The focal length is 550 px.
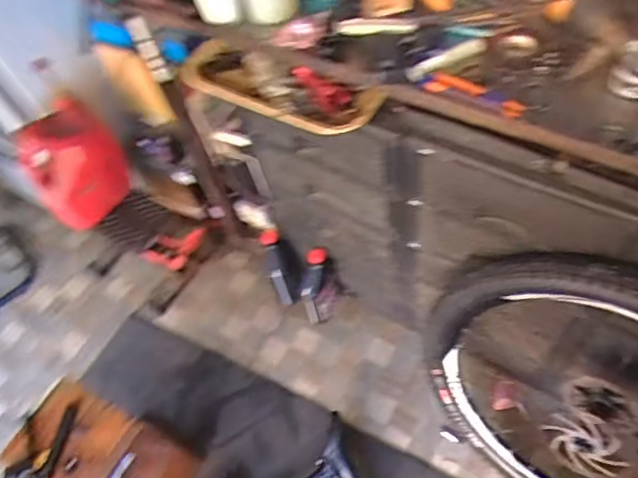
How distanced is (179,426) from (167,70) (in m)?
0.87

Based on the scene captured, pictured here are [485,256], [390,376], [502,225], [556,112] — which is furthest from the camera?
[390,376]

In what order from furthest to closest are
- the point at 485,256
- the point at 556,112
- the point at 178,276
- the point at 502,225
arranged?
1. the point at 178,276
2. the point at 485,256
3. the point at 502,225
4. the point at 556,112

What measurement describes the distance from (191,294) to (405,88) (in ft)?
3.57

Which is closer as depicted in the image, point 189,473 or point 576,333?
point 576,333

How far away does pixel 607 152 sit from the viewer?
662mm

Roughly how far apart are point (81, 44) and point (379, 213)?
2.188 ft

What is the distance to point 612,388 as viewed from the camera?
1.00m

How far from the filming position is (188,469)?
130.0 cm

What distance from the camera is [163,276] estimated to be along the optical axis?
1585 mm

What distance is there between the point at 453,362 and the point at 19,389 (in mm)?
1189

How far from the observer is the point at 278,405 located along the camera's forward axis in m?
1.43

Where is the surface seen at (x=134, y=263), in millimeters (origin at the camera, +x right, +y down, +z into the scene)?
(-534, 71, 1597)

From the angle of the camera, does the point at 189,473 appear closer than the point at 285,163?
No

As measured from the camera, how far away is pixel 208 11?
34.69 inches

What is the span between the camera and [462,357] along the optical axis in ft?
4.59

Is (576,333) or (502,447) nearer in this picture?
(576,333)

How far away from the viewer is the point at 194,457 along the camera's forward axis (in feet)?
4.34

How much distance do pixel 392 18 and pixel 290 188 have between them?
0.49m

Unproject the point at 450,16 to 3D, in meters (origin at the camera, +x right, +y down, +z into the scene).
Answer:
(0.175, -0.297, 0.736)

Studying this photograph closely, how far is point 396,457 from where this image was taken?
1.35m

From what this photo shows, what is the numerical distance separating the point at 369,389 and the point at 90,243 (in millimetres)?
963

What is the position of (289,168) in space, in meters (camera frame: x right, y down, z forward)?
(-0.060, -0.145, 1.129)
